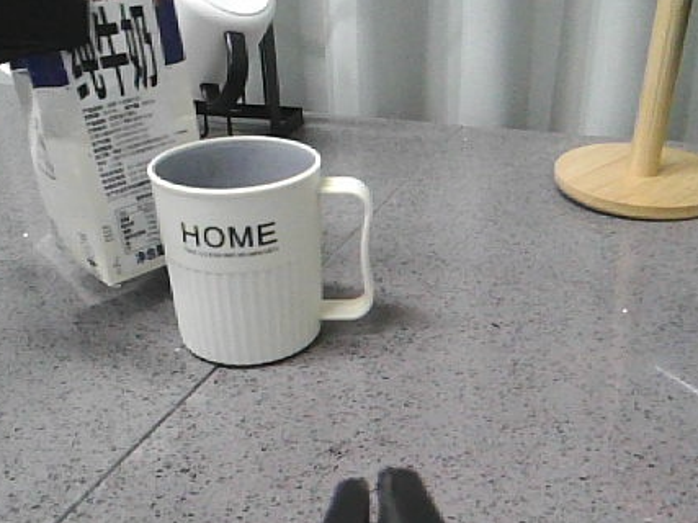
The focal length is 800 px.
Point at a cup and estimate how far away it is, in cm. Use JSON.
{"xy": [236, 198], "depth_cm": 35.5}
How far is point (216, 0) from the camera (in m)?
0.594
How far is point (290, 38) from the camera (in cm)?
81.5
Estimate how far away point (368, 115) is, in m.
0.812
